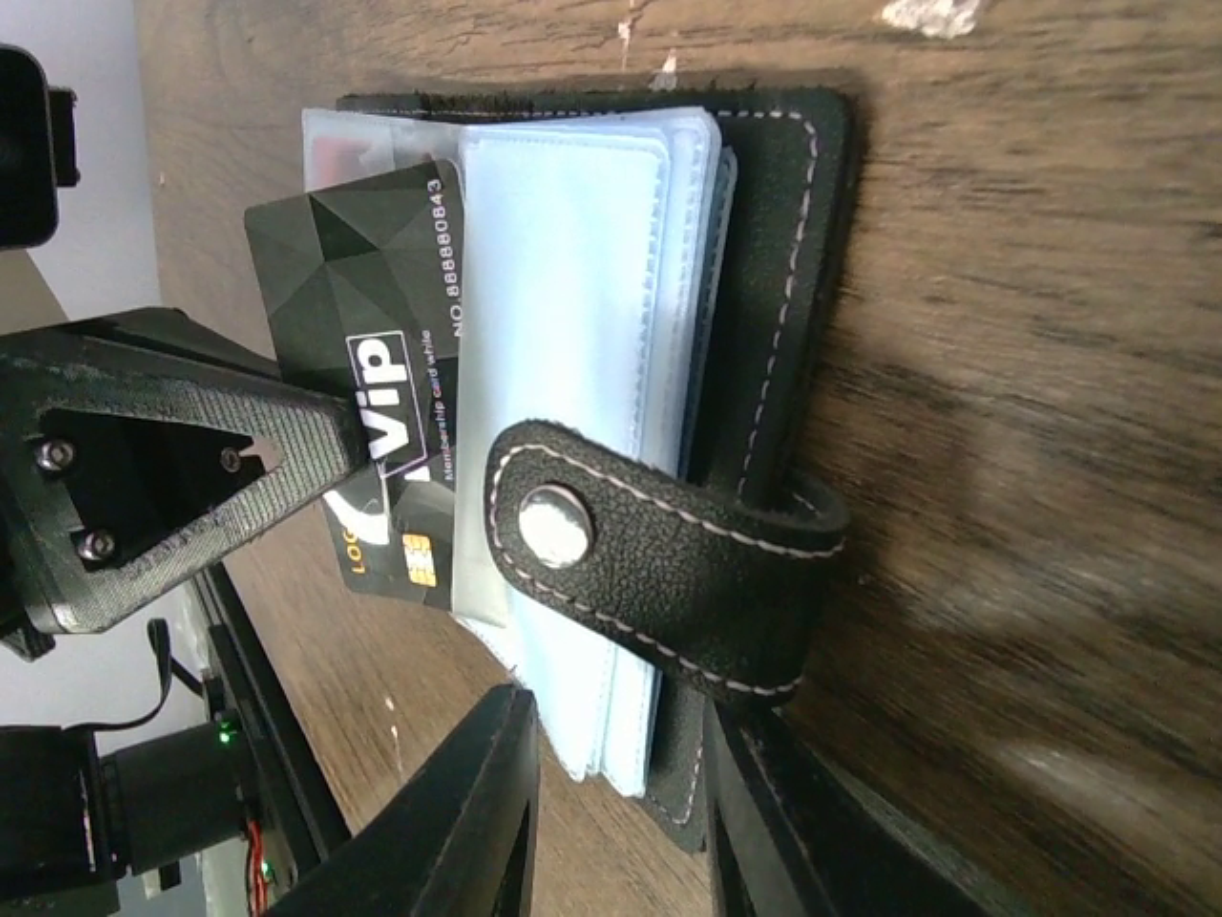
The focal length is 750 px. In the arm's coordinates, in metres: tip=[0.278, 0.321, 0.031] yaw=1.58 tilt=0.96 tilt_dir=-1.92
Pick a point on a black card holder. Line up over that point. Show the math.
Black card holder: at (791, 138)
Where the gripper would land: (694, 699)
Gap right in the picture ≈ 0.016 m
Gap up in the picture ≈ 0.070 m
Picture right, in the arm's axes = (cos(yaw), sin(yaw)) = (cos(1.58), sin(1.58)) = (-0.009, 1.000)
Picture up, in the arm's axes = (-sin(yaw), cos(yaw)) = (-1.000, -0.009)
Move = gap right × picture right + gap up × picture up = 0.016 × (-0.009, 1.000) + 0.070 × (-1.000, -0.009) = (-0.070, 0.015) m
Goal = tip + move = (0.278, 0.321) + (-0.070, 0.015) = (0.208, 0.336) m
Distance to move = √((-0.070)² + 0.015²) = 0.072 m
Lined up before moving (within 0.02 m)? 0.072 ≥ 0.02, so no
